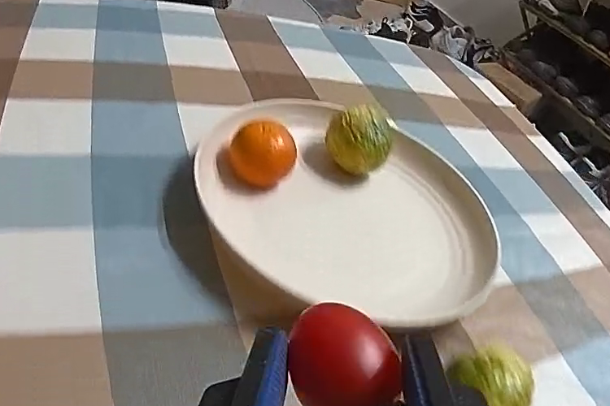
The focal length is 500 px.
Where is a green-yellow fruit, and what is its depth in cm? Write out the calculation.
Position in the image: (359, 137)
Edges: (345, 109), (373, 169)
Span in the image = sqrt((373 - 345)**2 + (169 - 109)**2) = 66 px
Actual span ~ 4.6 cm
Depth = focal length * actual span / span in the image = 500 * 4.6 / 66 = 34.8 cm
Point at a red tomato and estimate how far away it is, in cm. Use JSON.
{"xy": [346, 369], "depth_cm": 11.7}
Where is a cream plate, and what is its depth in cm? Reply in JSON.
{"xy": [399, 244], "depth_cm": 31.8}
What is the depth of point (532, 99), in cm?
159.9
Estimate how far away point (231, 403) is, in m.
0.098
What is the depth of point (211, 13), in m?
0.507
